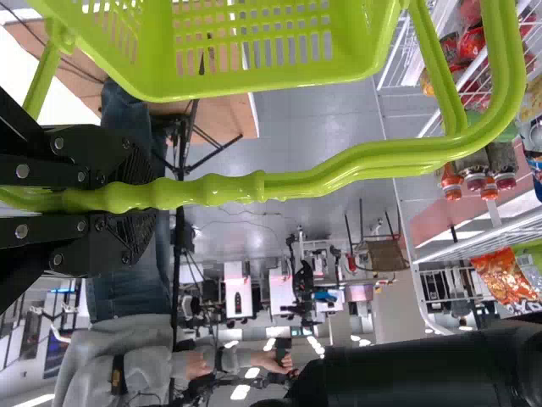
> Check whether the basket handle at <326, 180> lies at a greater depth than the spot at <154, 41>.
No
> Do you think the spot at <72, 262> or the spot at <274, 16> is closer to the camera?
The spot at <72, 262>
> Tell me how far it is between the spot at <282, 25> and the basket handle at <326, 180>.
11.4in
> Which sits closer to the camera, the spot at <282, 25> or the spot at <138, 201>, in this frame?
The spot at <138, 201>
